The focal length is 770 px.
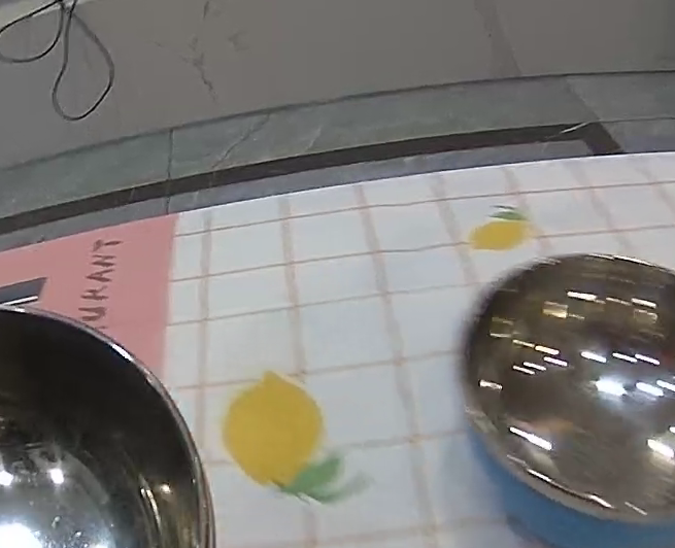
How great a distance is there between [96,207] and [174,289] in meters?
0.913

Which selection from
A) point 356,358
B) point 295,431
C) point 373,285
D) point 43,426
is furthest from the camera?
point 373,285

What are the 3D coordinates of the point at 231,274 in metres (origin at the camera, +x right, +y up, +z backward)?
(-0.059, 0.000, -0.432)

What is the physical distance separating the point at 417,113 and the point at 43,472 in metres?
1.281

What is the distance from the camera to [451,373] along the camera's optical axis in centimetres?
35.9

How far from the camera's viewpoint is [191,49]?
4.440ft

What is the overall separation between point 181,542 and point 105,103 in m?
1.356

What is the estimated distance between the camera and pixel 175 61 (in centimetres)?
135.9

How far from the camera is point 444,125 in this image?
52.91 inches

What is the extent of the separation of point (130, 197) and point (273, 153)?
25.5 centimetres

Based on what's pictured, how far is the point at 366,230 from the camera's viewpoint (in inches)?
17.82

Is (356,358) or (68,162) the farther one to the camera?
(68,162)

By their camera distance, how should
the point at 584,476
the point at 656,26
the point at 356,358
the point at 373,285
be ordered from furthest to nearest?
the point at 656,26, the point at 373,285, the point at 356,358, the point at 584,476

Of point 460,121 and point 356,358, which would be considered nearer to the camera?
point 356,358

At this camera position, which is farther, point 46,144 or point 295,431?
point 46,144

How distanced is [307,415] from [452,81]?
3.961ft

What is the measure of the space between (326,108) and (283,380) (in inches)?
44.31

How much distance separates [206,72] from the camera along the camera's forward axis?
1.385 meters

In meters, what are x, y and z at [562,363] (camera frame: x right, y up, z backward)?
(0.090, -0.031, -0.298)

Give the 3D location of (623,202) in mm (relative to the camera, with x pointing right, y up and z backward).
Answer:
(177, 50, -454)

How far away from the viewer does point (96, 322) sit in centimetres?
41.0

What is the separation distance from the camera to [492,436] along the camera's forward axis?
24.9cm

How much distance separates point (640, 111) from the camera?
4.407 ft
